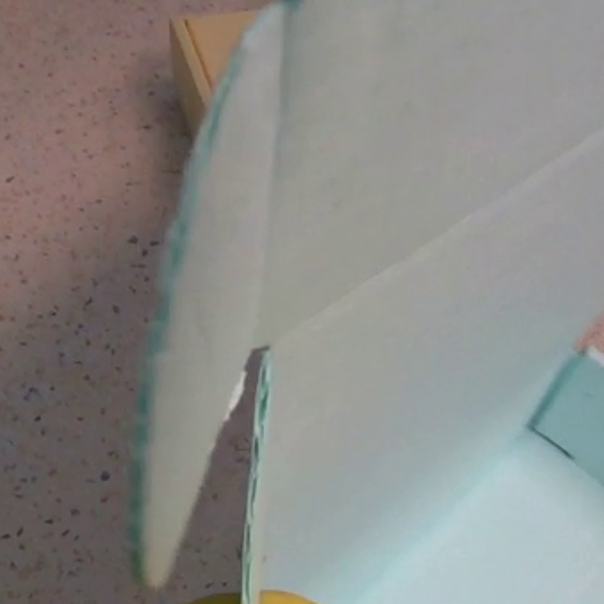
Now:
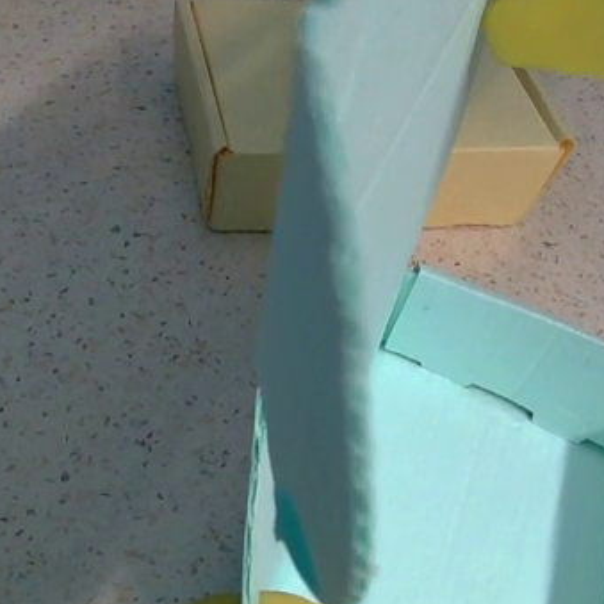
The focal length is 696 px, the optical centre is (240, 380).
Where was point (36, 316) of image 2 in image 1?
[64, 328]
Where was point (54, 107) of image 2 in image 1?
[64, 135]
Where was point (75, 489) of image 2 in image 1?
[116, 487]
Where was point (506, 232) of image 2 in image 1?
hidden
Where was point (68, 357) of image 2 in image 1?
[98, 363]
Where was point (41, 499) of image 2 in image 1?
[84, 499]
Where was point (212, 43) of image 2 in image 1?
[209, 55]
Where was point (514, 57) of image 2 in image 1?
moved
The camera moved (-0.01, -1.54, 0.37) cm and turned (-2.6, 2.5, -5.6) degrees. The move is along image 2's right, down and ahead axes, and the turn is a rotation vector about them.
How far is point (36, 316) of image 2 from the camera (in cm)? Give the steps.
In image 1: (64, 328)
Lens distortion: small
Corrected for the turn = (64, 328) rotated by (2.6, -2.5, 5.6) degrees = (38, 277)
Parallax in y = 277 - 316 = -39 px
Pixels from centre = 277 - 380 = -103 px
Depth = (focal length * move down - pixels from centre * move ahead) / parallax = (696 * (-1.54) - (-103) * 0.37) / (-39) = (-1071.84 - (-38.11)) / (-39) = -1033.73 / (-39) = 26.5 cm
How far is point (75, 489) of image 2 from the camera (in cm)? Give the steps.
In image 1: (116, 487)
Lens distortion: small
Corrected for the turn = (116, 487) rotated by (2.6, -2.5, 5.6) degrees = (77, 442)
Parallax in y = 442 - 489 = -47 px
Pixels from centre = 442 - 380 = 62 px
Depth = (focal length * move down - pixels from centre * move ahead) / parallax = (696 * (-1.54) - 62 * 0.37) / (-47) = (-1071.84 - 22.94) / (-47) = -1094.78 / (-47) = 23.3 cm
